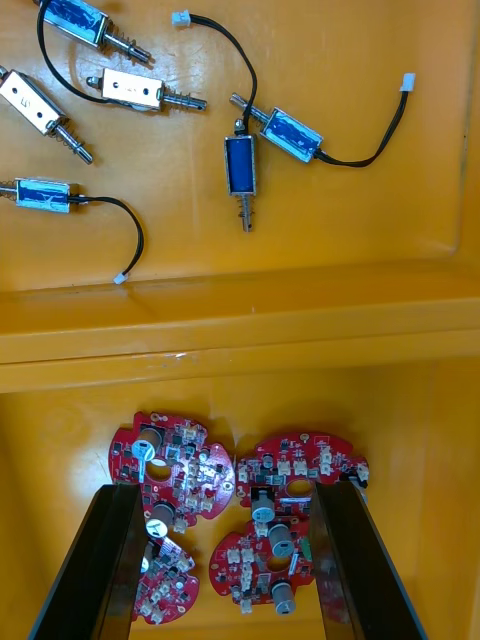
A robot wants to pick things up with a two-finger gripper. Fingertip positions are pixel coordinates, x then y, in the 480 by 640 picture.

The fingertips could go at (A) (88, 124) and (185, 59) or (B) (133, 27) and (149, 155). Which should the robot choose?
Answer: A

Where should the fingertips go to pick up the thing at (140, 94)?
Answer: [[81, 102], [217, 80]]

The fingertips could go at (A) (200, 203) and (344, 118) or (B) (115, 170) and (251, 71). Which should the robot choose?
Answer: A

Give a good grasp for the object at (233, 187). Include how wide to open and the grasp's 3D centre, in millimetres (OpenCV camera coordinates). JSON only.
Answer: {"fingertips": [[208, 179], [330, 127]], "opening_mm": 70, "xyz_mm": [21, -85, 213]}

